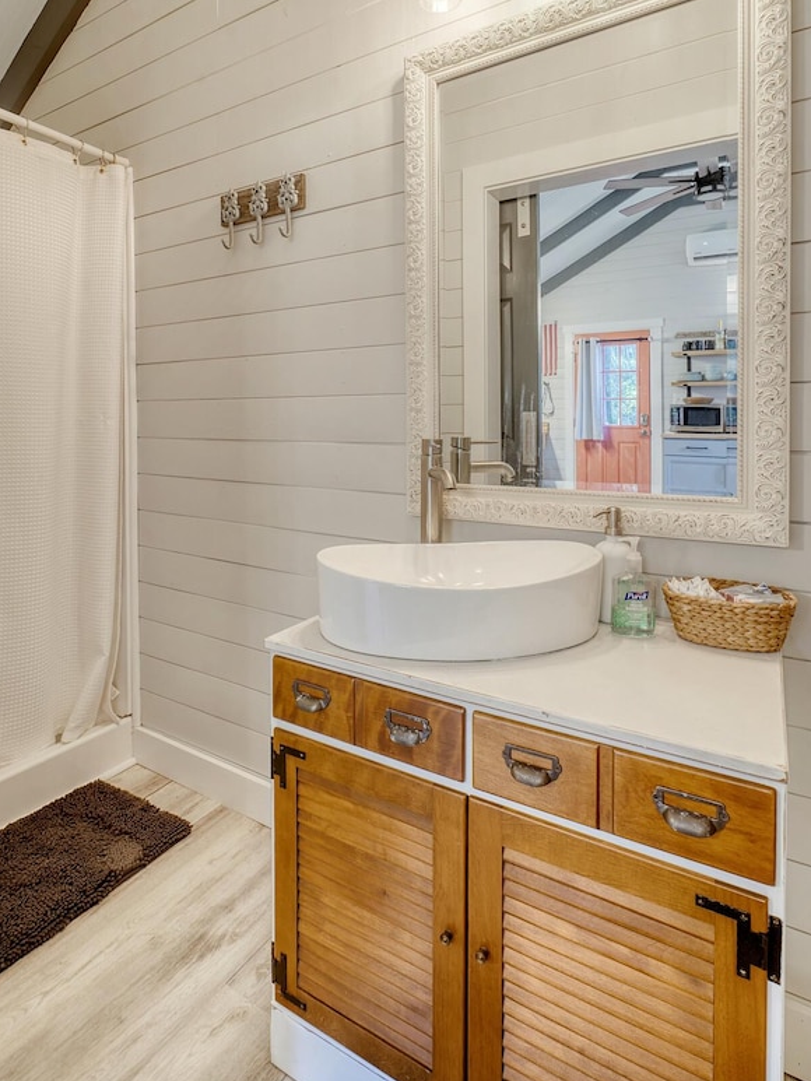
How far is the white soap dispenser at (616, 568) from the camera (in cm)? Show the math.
Edges: (603, 509), (609, 624)
Real span ≈ 21.5 cm
Span in pixels = sqrt((609 - 603)^2 + (624 - 509)^2) = 115 px
Focal length ≈ 670 px
Distance from the camera = focal length * real span / span in pixels = 670 * 21.5 / 115 = 125.3 cm
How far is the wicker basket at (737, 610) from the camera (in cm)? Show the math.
Edges: (662, 592), (796, 612)
Real span ≈ 22.3 cm
Span in pixels = sqrt((796 - 662)^2 + (612 - 592)^2) = 135 px
Distance from the camera = focal length * real span / span in pixels = 670 * 22.3 / 135 = 110.7 cm
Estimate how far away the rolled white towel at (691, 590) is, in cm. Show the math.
Edges: (665, 586), (721, 593)
Real span ≈ 9.9 cm
Span in pixels = sqrt((721 - 665)^2 + (593 - 586)^2) = 56 px
Distance from the camera = focal length * real span / span in pixels = 670 * 9.9 / 56 = 118.4 cm
